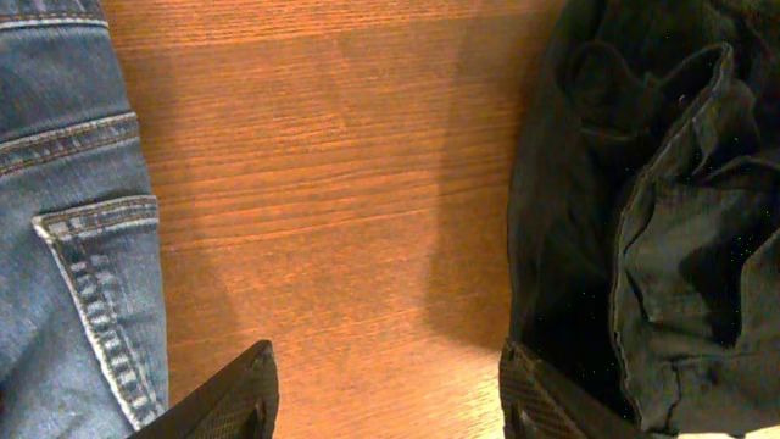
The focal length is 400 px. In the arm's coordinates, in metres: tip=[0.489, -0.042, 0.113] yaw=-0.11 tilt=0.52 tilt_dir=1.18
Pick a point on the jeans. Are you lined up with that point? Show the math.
Jeans: pixel (82, 305)
Going straight down, the gripper lands at: (352, 292)
Offset right in the image ≈ -0.110 m
Offset up in the image ≈ 0.002 m
Image right, in the arm's axes = (cos(yaw), sin(yaw)) = (cos(-0.11), sin(-0.11)) = (0.994, -0.110)
Image up, in the arm's axes = (-sin(yaw), cos(yaw)) = (0.110, 0.994)
Move = offset right × image right + offset up × image up = -0.110 × (0.994, -0.110) + 0.002 × (0.110, 0.994) = (-0.109, 0.014) m
New position = tip + move = (0.489, -0.042) + (-0.109, 0.014) = (0.380, -0.028) m
Distance to move = √((-0.109)² + 0.014²) = 0.110 m
Lined up (within 0.02 m)? 0.110 ≥ 0.02, so no
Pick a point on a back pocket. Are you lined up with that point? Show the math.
Back pocket: pixel (99, 235)
Going straight down, the gripper lands at: (352, 292)
Offset right in the image ≈ -0.108 m
Offset up in the image ≈ 0.029 m
Image right, in the arm's axes = (cos(yaw), sin(yaw)) = (cos(-0.11), sin(-0.11)) = (0.994, -0.110)
Image up, in the arm's axes = (-sin(yaw), cos(yaw)) = (0.110, 0.994)
Move = offset right × image right + offset up × image up = -0.108 × (0.994, -0.110) + 0.029 × (0.110, 0.994) = (-0.104, 0.041) m
New position = tip + move = (0.489, -0.042) + (-0.104, 0.041) = (0.385, -0.001) m
Distance to move = √((-0.104)² + 0.041²) = 0.112 m
Lined up (within 0.02 m)? 0.112 ≥ 0.02, so no
